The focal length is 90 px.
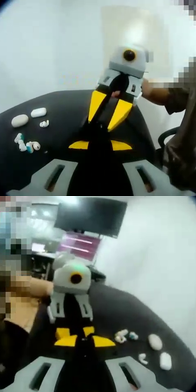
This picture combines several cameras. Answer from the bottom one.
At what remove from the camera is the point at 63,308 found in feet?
0.535

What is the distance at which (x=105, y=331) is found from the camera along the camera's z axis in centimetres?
21.9

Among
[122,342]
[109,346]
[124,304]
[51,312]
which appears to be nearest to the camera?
[109,346]

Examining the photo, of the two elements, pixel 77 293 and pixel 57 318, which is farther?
pixel 77 293

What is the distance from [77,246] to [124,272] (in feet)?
1.955

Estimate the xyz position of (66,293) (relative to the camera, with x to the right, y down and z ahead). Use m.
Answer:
(-0.066, -0.001, 0.186)

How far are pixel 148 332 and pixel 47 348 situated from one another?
0.330m

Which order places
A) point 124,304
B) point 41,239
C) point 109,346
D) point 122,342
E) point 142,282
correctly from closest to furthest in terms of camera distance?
point 109,346 < point 122,342 < point 124,304 < point 142,282 < point 41,239

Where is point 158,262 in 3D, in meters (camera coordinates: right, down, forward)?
(0.514, -0.259, 0.598)

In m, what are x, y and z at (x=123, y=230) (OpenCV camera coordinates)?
(0.421, -0.942, 1.092)

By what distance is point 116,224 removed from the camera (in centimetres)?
51.3

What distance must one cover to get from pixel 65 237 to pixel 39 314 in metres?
0.795

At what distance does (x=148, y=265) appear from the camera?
69.9cm

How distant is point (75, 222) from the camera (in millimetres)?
593

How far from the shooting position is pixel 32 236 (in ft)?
5.306

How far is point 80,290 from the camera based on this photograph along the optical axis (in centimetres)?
19.1

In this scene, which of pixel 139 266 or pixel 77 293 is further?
pixel 139 266

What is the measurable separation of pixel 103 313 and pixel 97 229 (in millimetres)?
627

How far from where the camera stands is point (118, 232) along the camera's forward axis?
534mm

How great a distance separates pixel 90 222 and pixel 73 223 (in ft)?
0.536

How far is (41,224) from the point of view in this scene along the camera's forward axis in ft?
5.208

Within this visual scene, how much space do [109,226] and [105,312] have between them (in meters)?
0.608

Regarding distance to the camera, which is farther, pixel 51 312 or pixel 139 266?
pixel 139 266
